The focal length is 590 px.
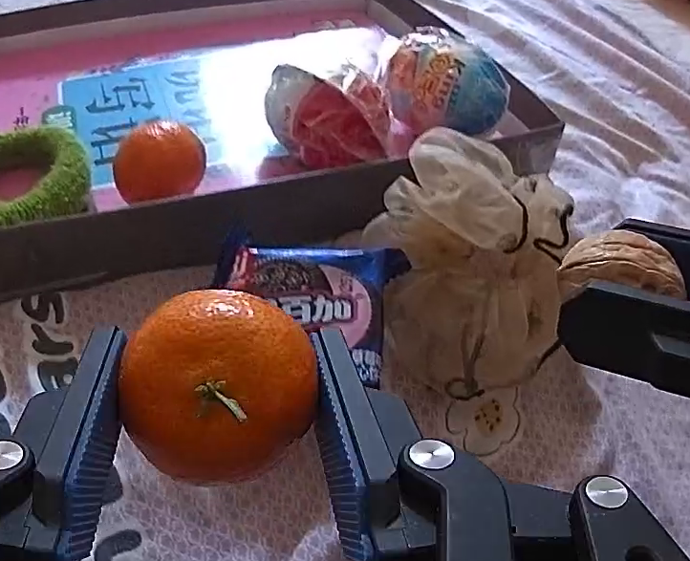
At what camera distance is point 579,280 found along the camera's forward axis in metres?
0.130

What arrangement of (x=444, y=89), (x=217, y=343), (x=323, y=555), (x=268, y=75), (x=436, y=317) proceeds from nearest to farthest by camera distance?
1. (x=217, y=343)
2. (x=323, y=555)
3. (x=436, y=317)
4. (x=444, y=89)
5. (x=268, y=75)

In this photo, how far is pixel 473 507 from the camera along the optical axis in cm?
7.6

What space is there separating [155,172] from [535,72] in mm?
292

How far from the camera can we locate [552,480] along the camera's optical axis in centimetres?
19.2

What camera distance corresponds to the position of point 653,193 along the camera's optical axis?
306 mm

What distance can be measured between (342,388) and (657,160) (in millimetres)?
322

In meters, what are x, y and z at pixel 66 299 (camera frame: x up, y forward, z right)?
(-0.010, 0.208, -0.105)

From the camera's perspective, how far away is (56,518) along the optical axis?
6.9 cm

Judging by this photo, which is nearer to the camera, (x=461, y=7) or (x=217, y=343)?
(x=217, y=343)

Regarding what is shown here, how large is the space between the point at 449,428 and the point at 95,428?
0.460 feet

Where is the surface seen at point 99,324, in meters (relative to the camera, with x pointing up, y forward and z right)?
(-0.018, 0.206, -0.090)

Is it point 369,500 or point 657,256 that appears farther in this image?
point 657,256

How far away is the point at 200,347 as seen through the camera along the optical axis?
100 millimetres

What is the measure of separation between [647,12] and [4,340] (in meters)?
0.675

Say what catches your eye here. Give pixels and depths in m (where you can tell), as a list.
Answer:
- green ring (10, 179)
- blue snack packet (318, 290): 0.194 m
- grey box (79, 247): 0.202 m
- tied cloth pouch (471, 280): 0.210 m

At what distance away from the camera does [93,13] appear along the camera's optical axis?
1.118 feet

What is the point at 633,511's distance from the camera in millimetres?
74
